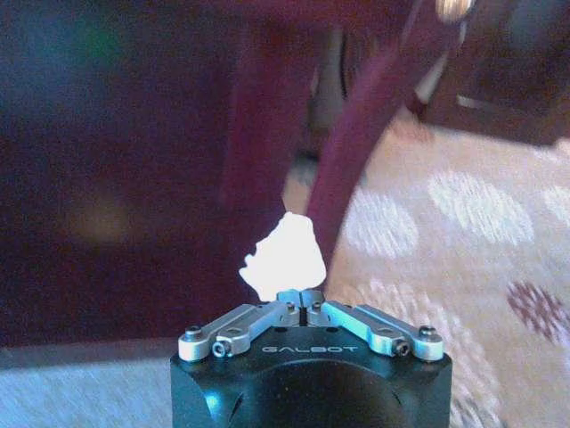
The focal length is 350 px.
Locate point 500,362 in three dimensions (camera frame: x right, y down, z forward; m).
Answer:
(0.563, 0.377, 0.889)

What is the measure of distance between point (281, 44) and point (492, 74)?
1.53m

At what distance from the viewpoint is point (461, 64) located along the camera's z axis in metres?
1.75

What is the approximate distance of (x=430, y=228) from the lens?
4.085ft

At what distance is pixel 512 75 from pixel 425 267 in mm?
1341

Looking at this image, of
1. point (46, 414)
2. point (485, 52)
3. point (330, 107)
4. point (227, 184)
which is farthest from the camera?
point (485, 52)

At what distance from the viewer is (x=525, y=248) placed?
1275 mm

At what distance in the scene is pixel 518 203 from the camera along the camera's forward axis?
150.9cm

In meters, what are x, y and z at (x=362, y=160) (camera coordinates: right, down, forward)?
(0.124, -0.084, 0.533)

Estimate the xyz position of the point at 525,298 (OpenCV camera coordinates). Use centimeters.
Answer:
(75.9, 25.8, 108.0)

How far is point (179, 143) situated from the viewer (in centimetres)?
85.9

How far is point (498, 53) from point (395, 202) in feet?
3.47

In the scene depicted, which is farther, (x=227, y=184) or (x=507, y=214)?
(x=507, y=214)

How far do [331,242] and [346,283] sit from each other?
1.235 feet

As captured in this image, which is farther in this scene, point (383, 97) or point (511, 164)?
point (511, 164)

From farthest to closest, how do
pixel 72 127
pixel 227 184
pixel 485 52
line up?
pixel 485 52 → pixel 227 184 → pixel 72 127

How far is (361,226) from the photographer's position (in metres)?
1.18

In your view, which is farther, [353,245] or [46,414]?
[353,245]

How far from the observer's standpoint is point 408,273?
105.6 cm

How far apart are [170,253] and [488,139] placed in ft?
6.32

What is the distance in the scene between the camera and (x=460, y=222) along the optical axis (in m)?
1.31

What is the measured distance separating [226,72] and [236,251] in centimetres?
42.3

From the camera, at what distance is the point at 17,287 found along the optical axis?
2.306 feet
